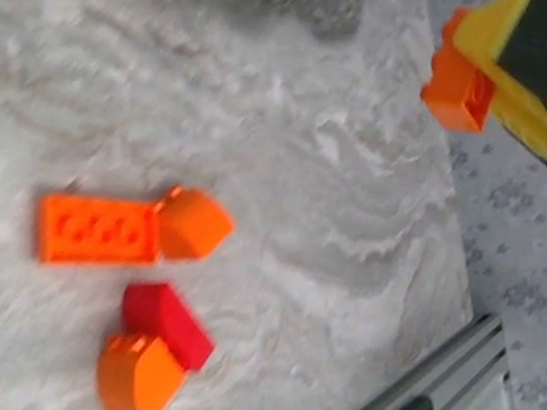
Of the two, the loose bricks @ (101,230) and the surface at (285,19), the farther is the surface at (285,19).
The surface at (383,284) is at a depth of 52.7 centimeters.
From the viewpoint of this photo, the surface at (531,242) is 70.1 centimeters away.
